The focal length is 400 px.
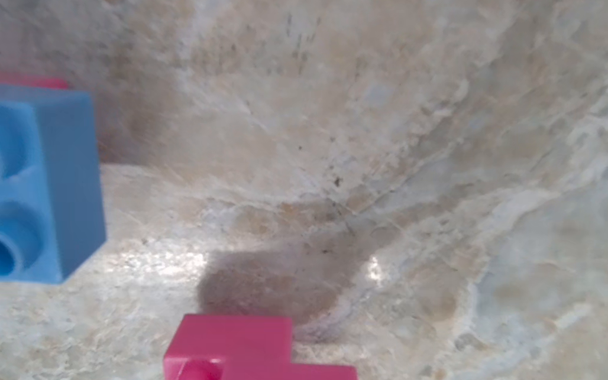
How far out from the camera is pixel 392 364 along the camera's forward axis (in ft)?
0.41

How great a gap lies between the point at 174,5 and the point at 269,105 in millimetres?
30

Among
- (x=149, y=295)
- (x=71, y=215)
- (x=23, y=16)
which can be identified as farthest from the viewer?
(x=149, y=295)

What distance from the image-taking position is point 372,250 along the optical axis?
0.370 feet

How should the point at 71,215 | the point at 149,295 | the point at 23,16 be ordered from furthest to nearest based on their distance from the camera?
1. the point at 149,295
2. the point at 23,16
3. the point at 71,215

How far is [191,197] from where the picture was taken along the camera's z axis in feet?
0.36

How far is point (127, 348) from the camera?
0.12 m

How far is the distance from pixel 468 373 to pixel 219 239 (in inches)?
3.49

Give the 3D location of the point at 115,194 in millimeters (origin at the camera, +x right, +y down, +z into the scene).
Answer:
(-52, 2, 110)

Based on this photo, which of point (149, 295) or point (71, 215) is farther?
point (149, 295)

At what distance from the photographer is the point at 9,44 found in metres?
0.10

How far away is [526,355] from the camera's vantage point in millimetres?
121

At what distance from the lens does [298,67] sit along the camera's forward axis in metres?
0.10

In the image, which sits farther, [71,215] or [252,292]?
[252,292]

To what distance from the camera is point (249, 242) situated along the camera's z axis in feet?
0.37

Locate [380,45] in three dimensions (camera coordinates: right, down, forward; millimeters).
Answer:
(18, -31, 98)

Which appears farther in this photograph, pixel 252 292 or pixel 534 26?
pixel 252 292

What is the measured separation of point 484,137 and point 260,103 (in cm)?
5.7

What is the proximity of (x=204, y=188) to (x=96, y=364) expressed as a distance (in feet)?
0.24

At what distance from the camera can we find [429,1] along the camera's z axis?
95 mm

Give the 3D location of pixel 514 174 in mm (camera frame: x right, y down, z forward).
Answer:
(54, -3, 105)

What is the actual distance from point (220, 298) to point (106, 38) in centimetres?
7.1
